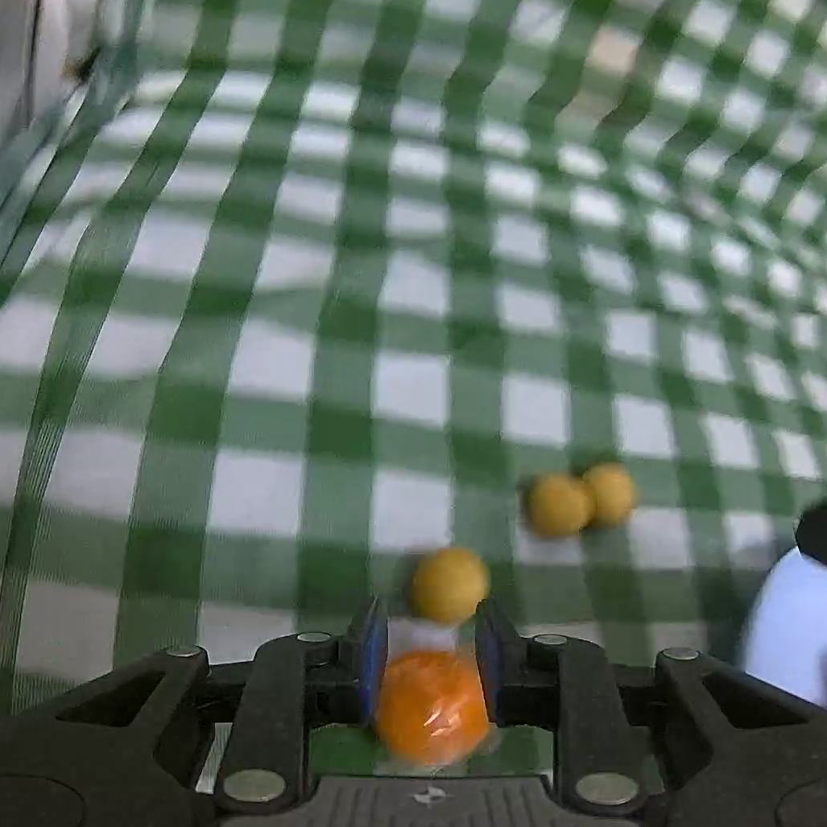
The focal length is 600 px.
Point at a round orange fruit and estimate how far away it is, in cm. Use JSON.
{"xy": [432, 704], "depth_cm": 16.8}
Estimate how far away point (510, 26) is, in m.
0.33
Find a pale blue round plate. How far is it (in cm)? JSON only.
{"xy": [812, 630], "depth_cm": 26.4}
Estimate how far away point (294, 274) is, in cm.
26.2
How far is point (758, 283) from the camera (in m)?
0.40
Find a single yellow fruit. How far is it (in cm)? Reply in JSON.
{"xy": [450, 584], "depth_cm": 20.5}
